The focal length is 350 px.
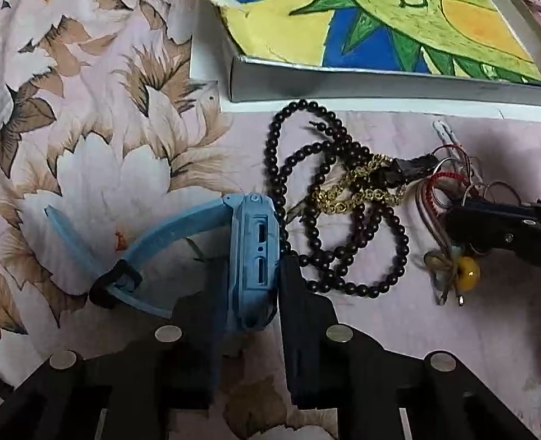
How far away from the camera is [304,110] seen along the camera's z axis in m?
0.192

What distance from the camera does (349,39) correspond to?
0.709ft

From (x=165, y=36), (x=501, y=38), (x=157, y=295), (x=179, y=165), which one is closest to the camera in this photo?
(x=157, y=295)

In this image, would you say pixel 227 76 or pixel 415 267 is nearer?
pixel 415 267

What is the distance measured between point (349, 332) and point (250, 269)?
0.148 feet

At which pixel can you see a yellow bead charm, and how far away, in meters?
(468, 271), 0.153 meters

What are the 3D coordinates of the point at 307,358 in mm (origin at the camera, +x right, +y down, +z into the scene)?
(9, 33, 77)

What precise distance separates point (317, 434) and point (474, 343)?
99mm

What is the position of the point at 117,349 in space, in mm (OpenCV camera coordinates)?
(-64, 57, 130)

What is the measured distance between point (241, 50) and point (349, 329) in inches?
5.43

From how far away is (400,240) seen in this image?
0.561 ft

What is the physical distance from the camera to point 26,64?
0.160m

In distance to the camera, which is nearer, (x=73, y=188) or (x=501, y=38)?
(x=73, y=188)

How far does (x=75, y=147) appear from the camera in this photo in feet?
0.503

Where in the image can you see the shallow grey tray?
(388,85)

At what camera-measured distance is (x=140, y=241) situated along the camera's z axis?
133 millimetres

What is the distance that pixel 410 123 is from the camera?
0.206 meters

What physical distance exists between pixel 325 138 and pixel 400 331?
0.364ft

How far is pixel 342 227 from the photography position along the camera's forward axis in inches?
6.68

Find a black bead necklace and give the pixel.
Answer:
[312, 224]
